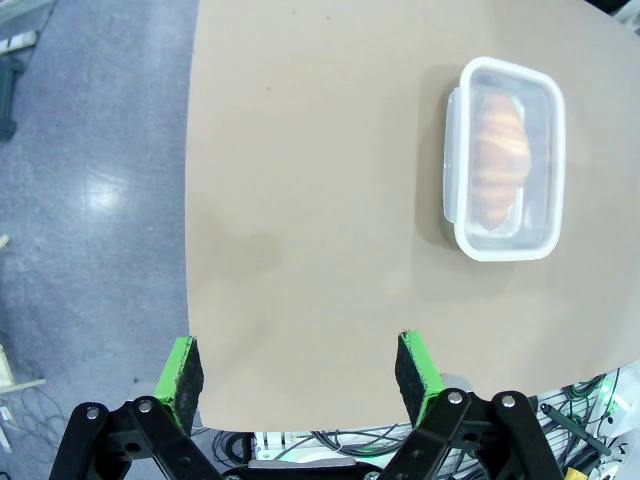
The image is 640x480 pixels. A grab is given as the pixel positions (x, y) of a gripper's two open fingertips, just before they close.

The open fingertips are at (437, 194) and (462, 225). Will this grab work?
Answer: No

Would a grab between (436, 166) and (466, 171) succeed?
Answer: Yes

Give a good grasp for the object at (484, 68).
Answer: [[545, 178], [567, 178]]

